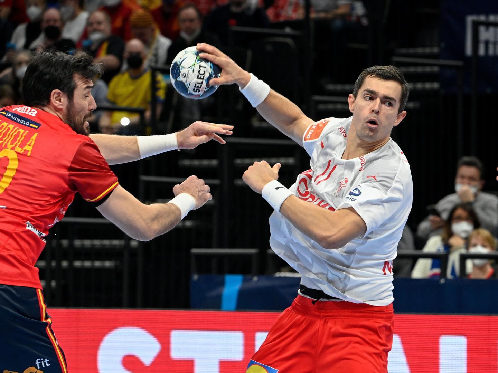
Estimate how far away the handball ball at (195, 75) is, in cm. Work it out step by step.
Endpoints: (174, 57), (213, 93)
True size ≈ 31.6 cm
Size in the image = √((213 - 174)² + (93 - 57)²) = 53 px
Focal length ≈ 1770 px
Depth = focal length · true size / size in the image = 1770 · 31.6 / 53 = 1055.3 cm
